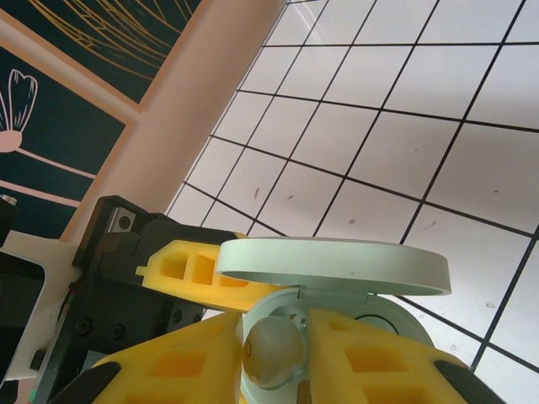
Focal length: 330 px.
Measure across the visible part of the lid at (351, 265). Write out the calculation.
Physical span ≈ 6.0 cm
Endpoints: (219, 256), (448, 273)
Apparent span = √((448 − 219)² + (273 − 256)²) = 230 px
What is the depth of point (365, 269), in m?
0.07
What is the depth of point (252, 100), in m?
0.59
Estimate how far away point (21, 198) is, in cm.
51.5
